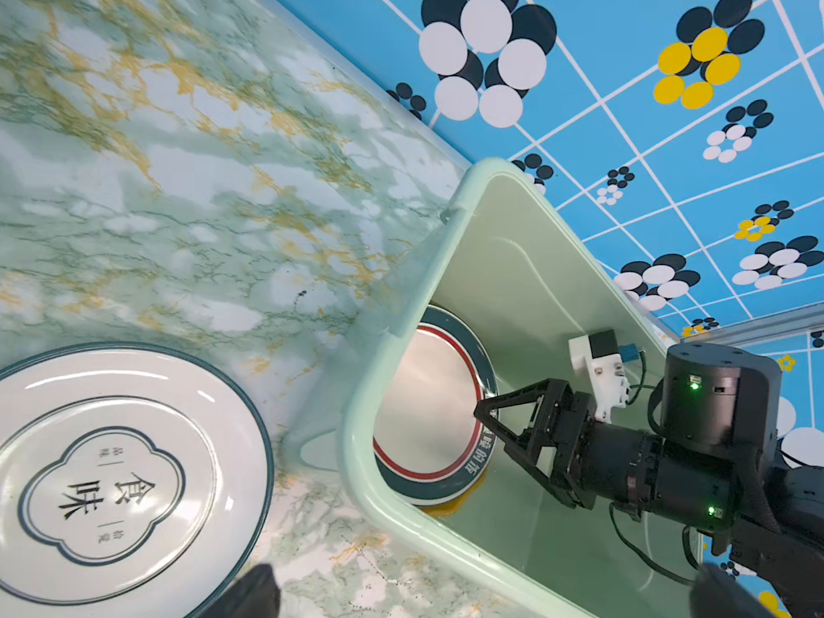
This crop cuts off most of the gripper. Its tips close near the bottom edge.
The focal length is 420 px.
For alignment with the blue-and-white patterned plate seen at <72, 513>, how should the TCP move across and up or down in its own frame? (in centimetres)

left 25.2, then down 11.7

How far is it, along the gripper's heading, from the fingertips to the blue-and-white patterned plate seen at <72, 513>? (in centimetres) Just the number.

12.9

